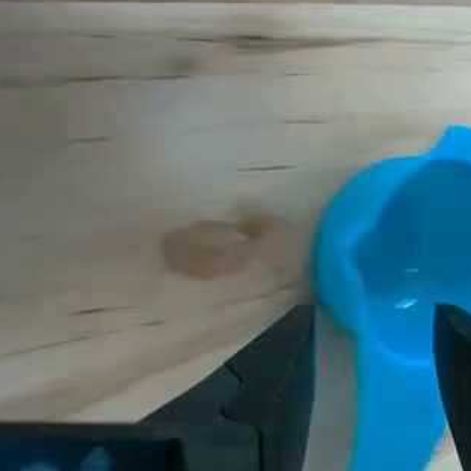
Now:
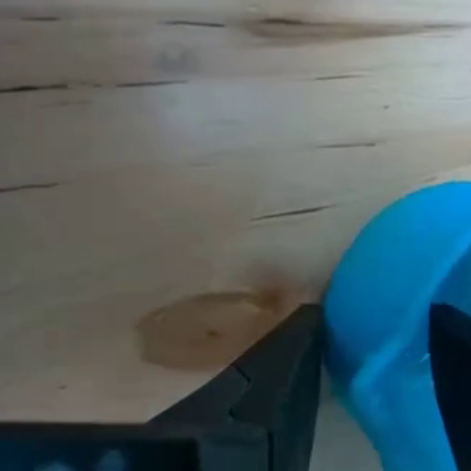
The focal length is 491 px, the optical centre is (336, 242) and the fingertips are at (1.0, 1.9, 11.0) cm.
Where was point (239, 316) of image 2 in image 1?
[232, 240]
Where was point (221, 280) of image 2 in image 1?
[215, 213]
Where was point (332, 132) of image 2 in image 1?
[293, 112]
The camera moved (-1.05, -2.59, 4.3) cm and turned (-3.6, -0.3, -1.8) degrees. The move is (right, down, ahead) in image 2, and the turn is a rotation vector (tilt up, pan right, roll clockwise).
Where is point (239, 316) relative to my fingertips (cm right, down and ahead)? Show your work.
In image 1: (232, 240)
Lens distortion: small
Without the rotation = (232, 240) rotated by (3.6, 0.3, 1.8) degrees = (235, 206)
Shift in y = 206 − 316 = -110 px
Pixels from centre = 206 − 242 = -36 px
Depth = (focal length × move down − pixels from centre × move ahead) ÷ shift = (491 × (-2.59) − (-36) × 4.3) ÷ (-110) = (-1271.69 − (-154.8)) ÷ (-110) = -1116.89 ÷ (-110) = 10.2 cm
Right of the camera = (x − centre x) × depth ÷ focal length = (239 − 336) × 10.2 ÷ 491 = -2.0 cm
Down from the camera = (y − centre y) × depth ÷ focal length = (316 − 242) × 10.2 ÷ 491 = 1.5 cm
From the fingertips = (right, down, depth) − fingertips = (-2.0, 1.5, 10.2) − (1.0, 1.9, 11.0) = (-3.0, -0.4, -0.8) cm
Between the fingers? maybe
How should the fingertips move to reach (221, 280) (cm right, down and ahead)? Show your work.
In image 1: (215, 213)
Lens distortion: small
Without the rotation = (215, 213) rotated by (3.6, 0.3, 1.8) degrees = (218, 178)
Shift in y = 178 − 280 = -102 px
Pixels from centre = 178 − 242 = -64 px
Depth = (focal length × move down − pixels from centre × move ahead) ÷ shift = (491 × (-2.59) − (-64) × 4.3) ÷ (-102) = (-1271.69 − (-275.2)) ÷ (-102) = -996.49 ÷ (-102) = 9.8 cm
Right of the camera = (x − centre x) × depth ÷ focal length = (221 − 336) × 9.8 ÷ 491 = -2.3 cm
Down from the camera = (y − centre y) × depth ÷ focal length = (280 − 242) × 9.8 ÷ 491 = 0.8 cm
From the fingertips = (right, down, depth) − fingertips = (-2.3, 0.8, 9.8) − (1.0, 1.9, 11.0) = (-3.3, -1.1, -1.2) cm
Between the fingers? maybe
